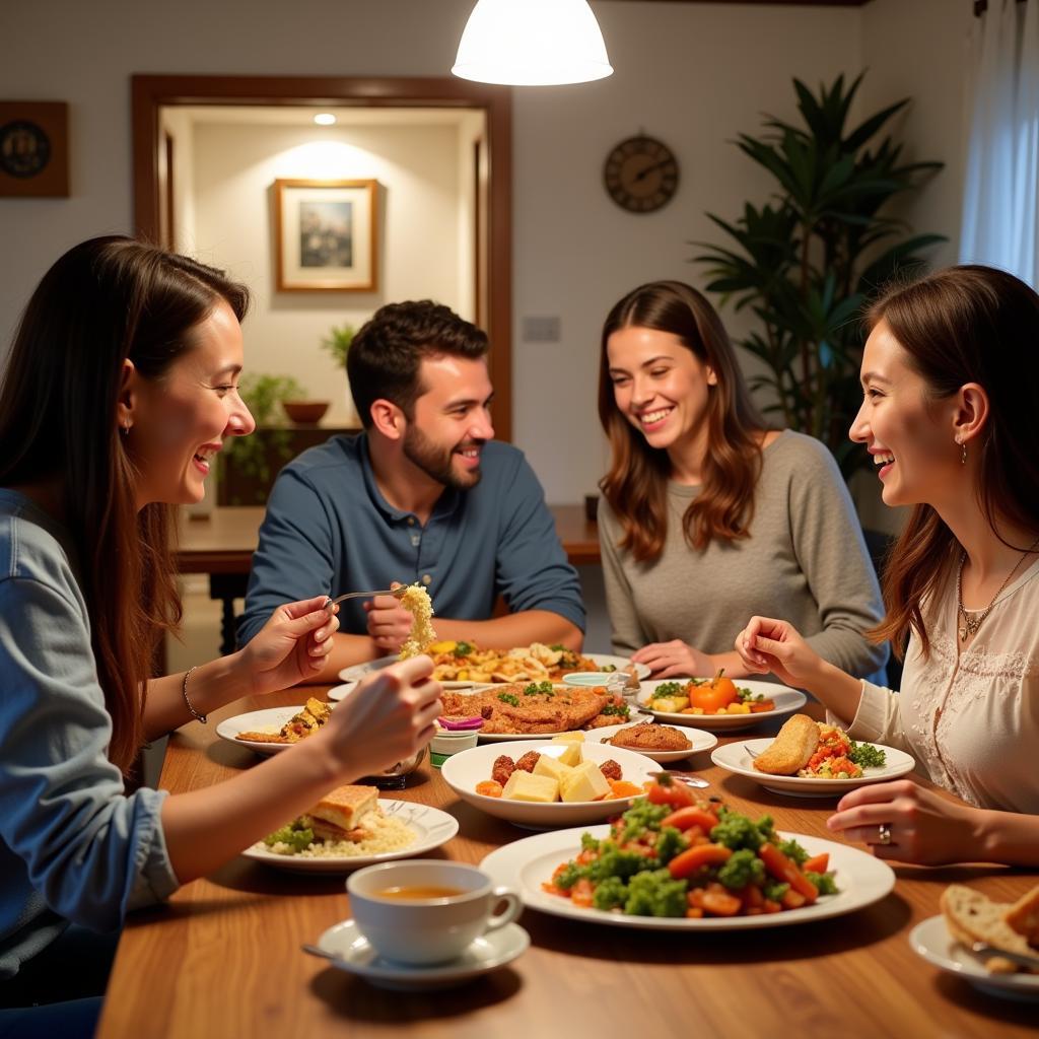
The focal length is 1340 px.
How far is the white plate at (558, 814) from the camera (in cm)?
171.0
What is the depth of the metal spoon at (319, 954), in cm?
116.9
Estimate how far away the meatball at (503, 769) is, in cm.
172.8
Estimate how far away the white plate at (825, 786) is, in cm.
177.6
